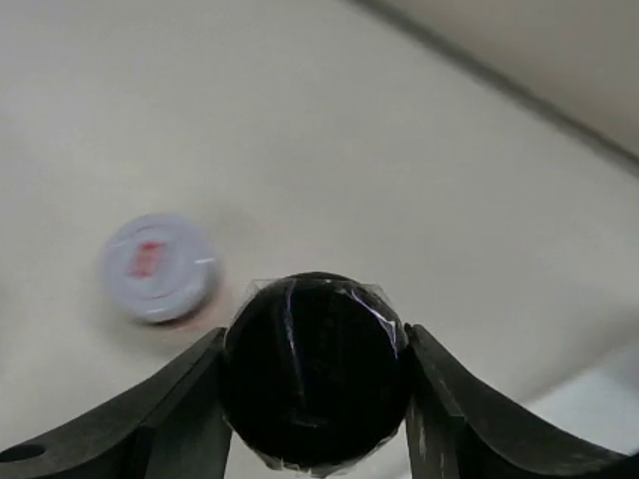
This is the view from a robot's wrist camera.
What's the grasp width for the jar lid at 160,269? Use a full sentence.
Measured across, the jar lid at 160,269 comes to 6.1 cm.
